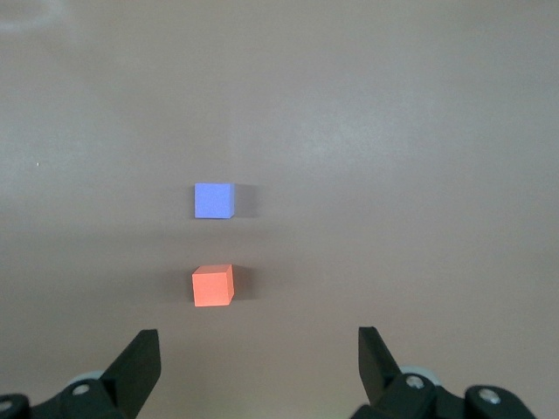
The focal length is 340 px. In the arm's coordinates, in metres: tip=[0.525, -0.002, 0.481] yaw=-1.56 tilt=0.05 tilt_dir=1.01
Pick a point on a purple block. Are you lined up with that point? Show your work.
Purple block: at (212, 200)
Where the gripper would land: (283, 219)
Offset right in the picture ≈ -0.122 m
Offset up in the picture ≈ 0.041 m
Picture right, in the arm's axes = (cos(yaw), sin(yaw)) = (cos(-1.56), sin(-1.56)) = (0.011, -1.000)
Picture up, in the arm's axes = (-sin(yaw), cos(yaw)) = (1.000, 0.011)
Move = offset right * picture right + offset up * picture up = -0.122 * (0.011, -1.000) + 0.041 * (1.000, 0.011) = (0.040, 0.122) m
New position = tip + move = (0.525, -0.002) + (0.040, 0.122) = (0.565, 0.120) m
Length of the move = sqrt(0.040^2 + 0.122^2) = 0.128 m
Lined up (within 0.02 m)? 0.128 >= 0.02, so no
